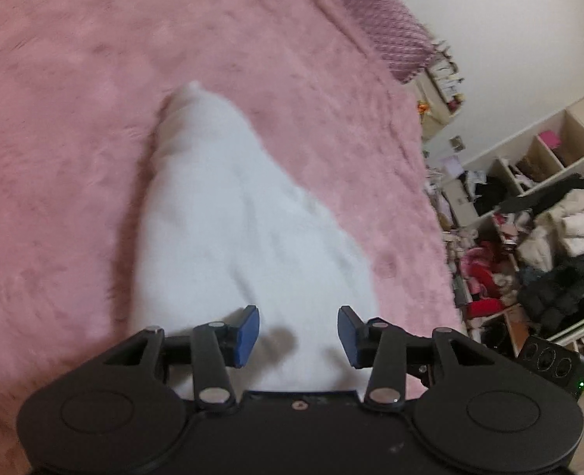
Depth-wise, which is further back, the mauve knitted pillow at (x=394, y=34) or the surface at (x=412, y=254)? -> mauve knitted pillow at (x=394, y=34)
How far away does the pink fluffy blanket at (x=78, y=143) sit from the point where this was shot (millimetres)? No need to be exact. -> 149
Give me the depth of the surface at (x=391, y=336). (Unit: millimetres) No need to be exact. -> 91
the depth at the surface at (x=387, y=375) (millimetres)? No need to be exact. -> 70
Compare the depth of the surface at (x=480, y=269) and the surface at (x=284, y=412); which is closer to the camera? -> surface at (x=284, y=412)
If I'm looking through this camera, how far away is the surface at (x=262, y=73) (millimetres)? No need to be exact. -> 441
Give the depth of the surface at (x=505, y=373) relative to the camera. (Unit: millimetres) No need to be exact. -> 61
